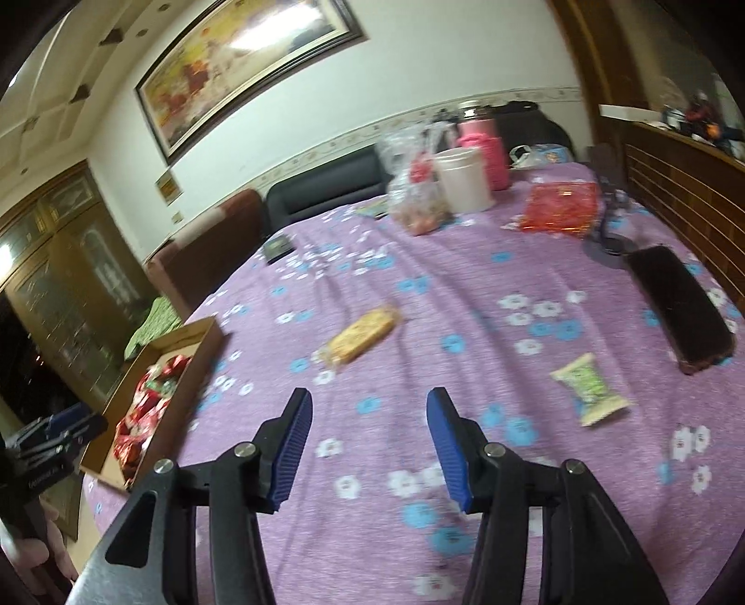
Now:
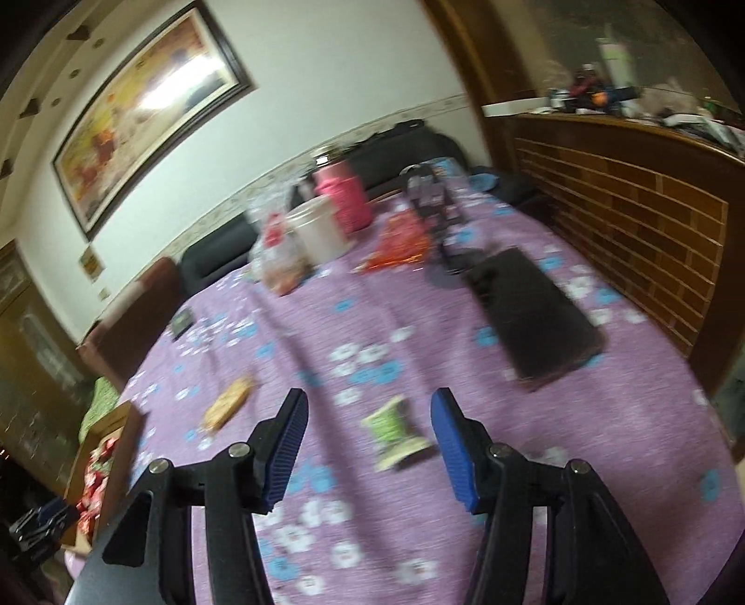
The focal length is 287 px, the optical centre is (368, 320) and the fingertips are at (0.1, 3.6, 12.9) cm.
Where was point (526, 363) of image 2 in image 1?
[685, 348]
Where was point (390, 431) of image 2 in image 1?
[596, 385]
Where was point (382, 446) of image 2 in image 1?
[590, 399]
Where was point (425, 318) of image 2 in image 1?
[594, 287]
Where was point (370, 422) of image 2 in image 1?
[569, 374]
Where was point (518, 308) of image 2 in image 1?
[678, 300]
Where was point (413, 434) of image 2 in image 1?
[613, 392]
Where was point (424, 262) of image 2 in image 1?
[582, 236]
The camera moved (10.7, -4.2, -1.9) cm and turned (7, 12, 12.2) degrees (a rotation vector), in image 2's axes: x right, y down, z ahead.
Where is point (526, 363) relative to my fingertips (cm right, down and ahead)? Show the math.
Same point in image 1: (685, 348)
Lens distortion: too large to triangulate
Estimated depth ≈ 18.2 cm
Right of the camera ≈ 11.4 cm
Down from the camera ≈ 3.0 cm
Offset = (right, down, depth) - fingertips = (11.4, 3.0, 18.2) - (0.1, 3.6, 12.9) = (11.3, -0.6, 5.3) cm
Between the fingers? no
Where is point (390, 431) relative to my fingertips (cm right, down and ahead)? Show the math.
Same point in image 1: (596, 385)
Lens distortion: too large to triangulate
Estimated depth ≈ 18.2 cm
Right of the camera ≈ 1.5 cm
Down from the camera ≈ 7.4 cm
Offset = (right, down, depth) - fingertips = (1.5, 7.4, 18.2) - (0.1, 3.6, 12.9) = (1.4, 3.8, 5.3) cm
Between the fingers? no
